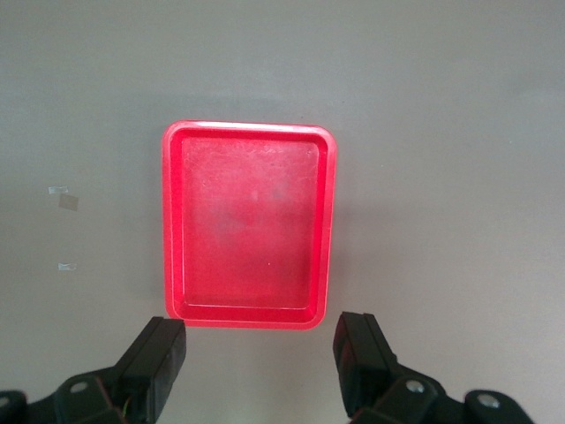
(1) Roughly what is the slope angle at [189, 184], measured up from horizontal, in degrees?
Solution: 0
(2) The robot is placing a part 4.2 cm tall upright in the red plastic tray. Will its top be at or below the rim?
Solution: no
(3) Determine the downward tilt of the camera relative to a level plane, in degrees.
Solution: 80
